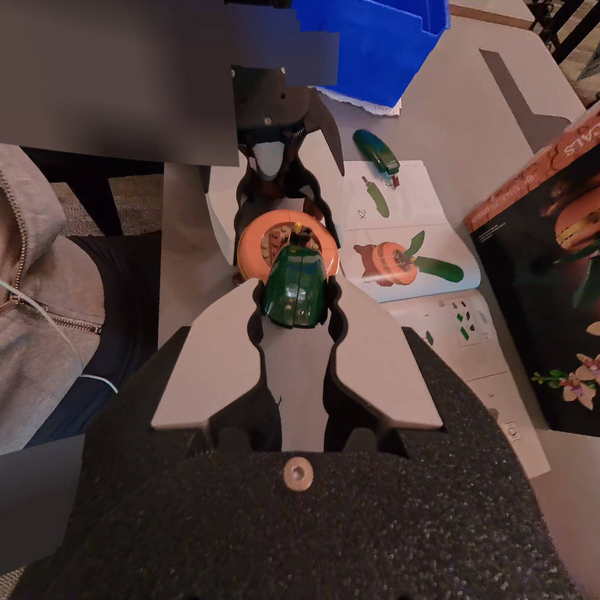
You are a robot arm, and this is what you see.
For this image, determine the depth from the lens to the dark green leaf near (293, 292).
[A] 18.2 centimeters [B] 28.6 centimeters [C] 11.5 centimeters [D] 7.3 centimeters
[C]

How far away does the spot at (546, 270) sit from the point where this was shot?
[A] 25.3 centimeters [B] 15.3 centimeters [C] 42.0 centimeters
[A]

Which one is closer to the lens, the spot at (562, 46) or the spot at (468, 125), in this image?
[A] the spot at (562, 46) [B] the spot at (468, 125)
[B]

